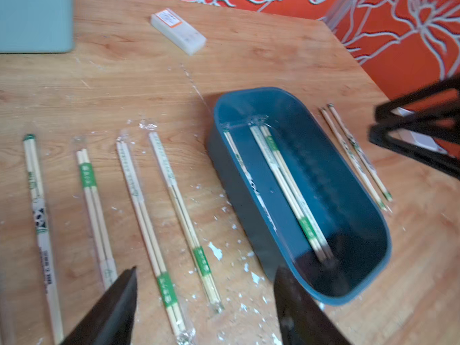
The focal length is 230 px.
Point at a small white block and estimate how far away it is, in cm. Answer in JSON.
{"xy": [167, 21], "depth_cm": 41.4}
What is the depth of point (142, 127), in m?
0.303
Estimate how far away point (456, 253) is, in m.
0.392
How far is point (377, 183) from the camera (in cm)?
40.7
